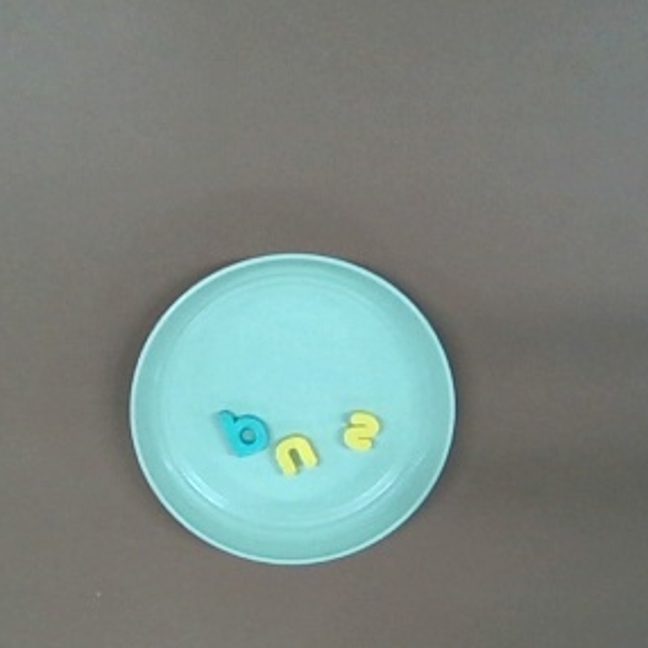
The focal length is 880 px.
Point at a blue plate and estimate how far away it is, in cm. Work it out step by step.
Pixel: (291, 384)
Edge pixels: (132, 408), (454, 408)
Span in pixels = 454 − 132 = 322 px
Real span ≈ 19.7 cm
Depth = focal length × real span / span in pixels = 880 × 19.7 / 322 = 53.8 cm
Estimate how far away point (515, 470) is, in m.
0.572
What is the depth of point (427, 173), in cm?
51.9
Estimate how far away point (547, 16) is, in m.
0.495
